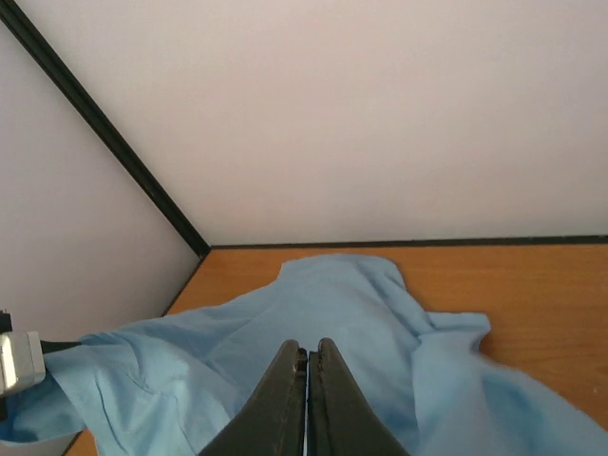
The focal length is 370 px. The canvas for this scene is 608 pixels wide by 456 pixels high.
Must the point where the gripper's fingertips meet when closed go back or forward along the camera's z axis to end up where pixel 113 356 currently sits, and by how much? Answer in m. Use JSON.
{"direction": "forward", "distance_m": 0.274}

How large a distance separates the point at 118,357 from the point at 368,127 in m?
0.443

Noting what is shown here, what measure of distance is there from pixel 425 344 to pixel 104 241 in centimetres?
66.9

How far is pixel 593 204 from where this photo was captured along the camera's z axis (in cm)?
51.5

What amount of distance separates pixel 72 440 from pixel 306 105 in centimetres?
72.5

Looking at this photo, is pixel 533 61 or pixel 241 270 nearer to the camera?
pixel 533 61

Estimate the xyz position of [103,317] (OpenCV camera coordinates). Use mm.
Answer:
(-422, 193, 775)

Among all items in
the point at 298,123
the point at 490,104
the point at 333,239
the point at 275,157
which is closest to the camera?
the point at 490,104

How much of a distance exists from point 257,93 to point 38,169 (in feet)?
1.456

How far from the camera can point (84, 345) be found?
37.7 centimetres

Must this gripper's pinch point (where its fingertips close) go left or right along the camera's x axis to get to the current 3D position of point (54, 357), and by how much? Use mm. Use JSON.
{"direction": "left", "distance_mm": 228}

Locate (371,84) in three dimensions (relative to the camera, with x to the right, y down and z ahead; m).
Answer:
(0.094, -0.196, 0.511)

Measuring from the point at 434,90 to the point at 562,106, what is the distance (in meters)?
0.151

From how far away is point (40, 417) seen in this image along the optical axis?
1.069ft

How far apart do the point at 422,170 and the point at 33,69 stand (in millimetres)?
726

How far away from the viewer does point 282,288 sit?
0.659m

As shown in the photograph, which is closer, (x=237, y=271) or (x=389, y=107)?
(x=389, y=107)

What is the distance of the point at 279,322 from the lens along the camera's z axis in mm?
588

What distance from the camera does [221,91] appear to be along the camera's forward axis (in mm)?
616

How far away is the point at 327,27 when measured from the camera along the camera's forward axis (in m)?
0.478

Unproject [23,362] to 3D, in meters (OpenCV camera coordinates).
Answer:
(-0.204, 0.099, 0.267)

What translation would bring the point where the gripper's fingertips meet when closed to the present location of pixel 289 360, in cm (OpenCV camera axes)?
(-0.5, -0.4, -1.7)

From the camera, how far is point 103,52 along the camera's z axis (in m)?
0.651

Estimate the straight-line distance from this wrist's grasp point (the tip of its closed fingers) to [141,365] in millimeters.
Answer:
341

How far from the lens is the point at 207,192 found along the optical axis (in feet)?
2.720

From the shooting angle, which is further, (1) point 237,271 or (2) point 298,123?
(1) point 237,271

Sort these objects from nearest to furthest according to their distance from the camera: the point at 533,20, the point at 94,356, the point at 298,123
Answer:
1. the point at 94,356
2. the point at 533,20
3. the point at 298,123
